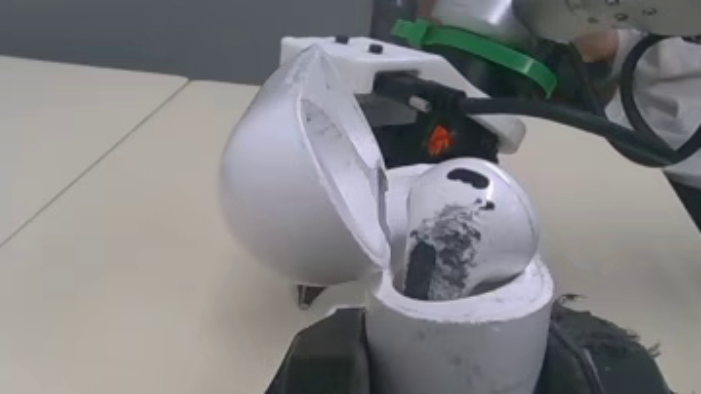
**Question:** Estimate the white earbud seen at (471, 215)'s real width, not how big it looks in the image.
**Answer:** It measures about 0.013 m.

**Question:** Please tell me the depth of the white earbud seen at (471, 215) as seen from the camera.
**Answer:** Depth: 0.079 m.

